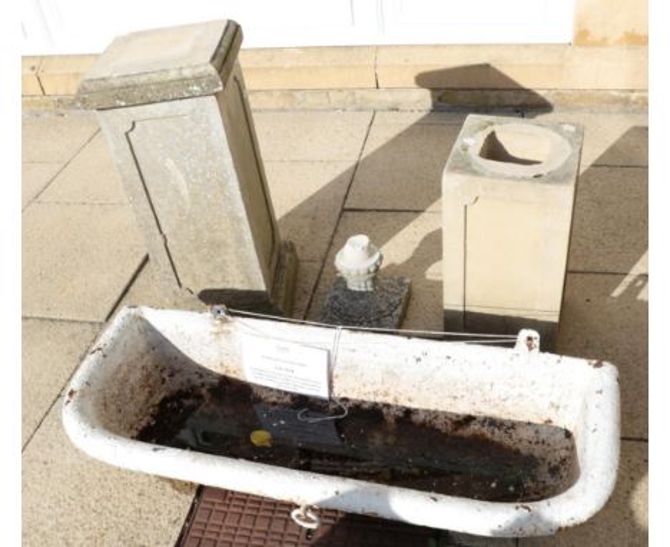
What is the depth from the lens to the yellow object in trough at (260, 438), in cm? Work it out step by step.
Opposite edges: (249, 438), (272, 438)
Physical size parallel to the image plane: about 8.9 cm
Apparent size = 272 - 249 = 23 px
Focal length: about 700 px
Depth = focal length * physical size / apparent size = 700 * 8.9 / 23 = 270.9 cm
